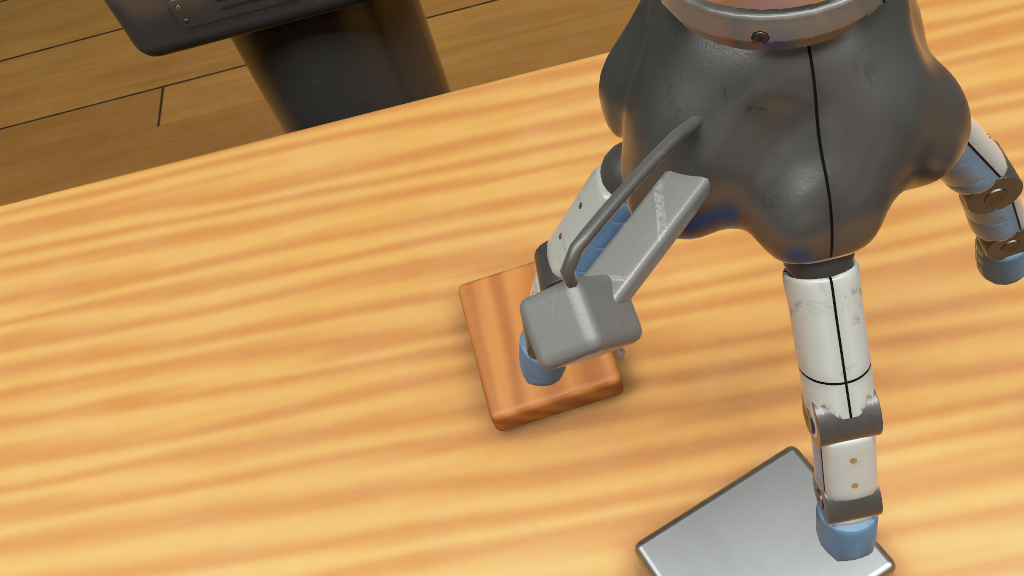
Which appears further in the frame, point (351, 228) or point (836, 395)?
point (351, 228)

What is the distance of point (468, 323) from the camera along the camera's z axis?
20.37 inches

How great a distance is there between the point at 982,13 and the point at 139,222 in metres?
0.560

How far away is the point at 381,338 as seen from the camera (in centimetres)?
54.5

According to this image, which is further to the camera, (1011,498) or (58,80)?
(58,80)

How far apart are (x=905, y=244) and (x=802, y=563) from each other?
0.194 m

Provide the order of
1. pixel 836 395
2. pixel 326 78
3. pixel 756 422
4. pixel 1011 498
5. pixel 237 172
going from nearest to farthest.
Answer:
pixel 836 395 → pixel 1011 498 → pixel 756 422 → pixel 237 172 → pixel 326 78

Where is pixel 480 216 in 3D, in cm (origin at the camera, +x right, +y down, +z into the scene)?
(-1.9, -4.4, 58.2)

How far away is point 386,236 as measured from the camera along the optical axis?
588mm

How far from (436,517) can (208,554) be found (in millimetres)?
121

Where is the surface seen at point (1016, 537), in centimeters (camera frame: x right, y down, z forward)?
(21.9, 10.8, 41.4)

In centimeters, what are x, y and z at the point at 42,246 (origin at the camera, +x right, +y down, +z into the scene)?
(-31.8, -2.8, 64.6)

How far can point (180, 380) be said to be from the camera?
0.557 meters

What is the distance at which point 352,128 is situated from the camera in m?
0.651

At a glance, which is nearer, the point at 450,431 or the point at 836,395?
the point at 836,395

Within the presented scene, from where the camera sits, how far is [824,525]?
295 millimetres

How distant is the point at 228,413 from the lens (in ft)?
1.760

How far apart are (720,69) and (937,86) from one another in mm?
56

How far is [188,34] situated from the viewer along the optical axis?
2.413ft

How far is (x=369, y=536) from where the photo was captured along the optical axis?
47.6 cm

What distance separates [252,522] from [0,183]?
1722 millimetres

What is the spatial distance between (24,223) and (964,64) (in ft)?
2.048

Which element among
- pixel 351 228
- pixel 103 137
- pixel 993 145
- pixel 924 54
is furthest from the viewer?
pixel 103 137
